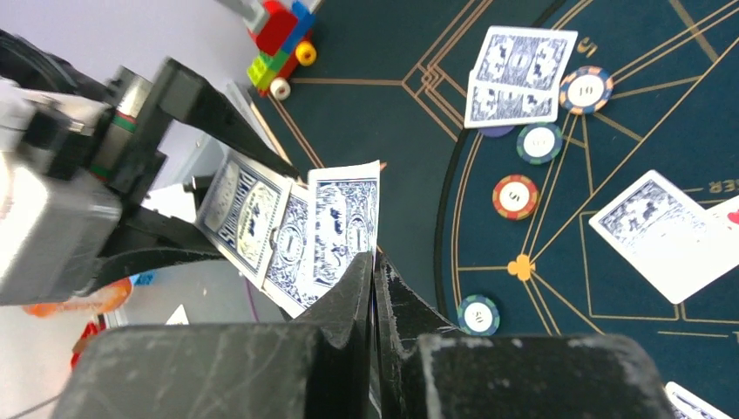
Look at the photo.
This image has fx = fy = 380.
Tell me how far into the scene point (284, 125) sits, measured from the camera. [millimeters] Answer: 565 millimeters
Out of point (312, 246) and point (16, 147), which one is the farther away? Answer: point (312, 246)
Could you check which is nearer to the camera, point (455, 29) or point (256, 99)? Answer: point (455, 29)
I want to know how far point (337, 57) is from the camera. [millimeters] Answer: 520 millimeters
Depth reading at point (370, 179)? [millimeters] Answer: 168 millimeters
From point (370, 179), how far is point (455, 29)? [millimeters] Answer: 332 millimeters
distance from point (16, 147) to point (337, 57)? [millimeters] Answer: 458 millimeters
